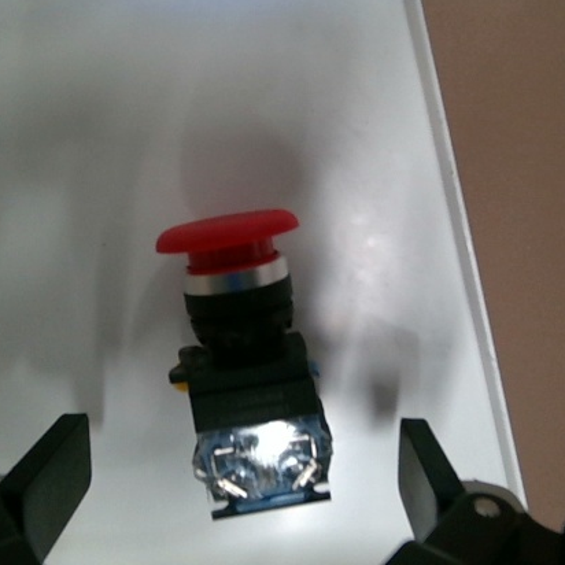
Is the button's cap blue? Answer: No, it's red.
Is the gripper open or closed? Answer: Open.
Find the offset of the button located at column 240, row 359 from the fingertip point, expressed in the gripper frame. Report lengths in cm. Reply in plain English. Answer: To get to the button located at column 240, row 359: 0.1 cm to the left, 3.0 cm up and 2.1 cm back.
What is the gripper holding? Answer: The gripper isn't holding anything.
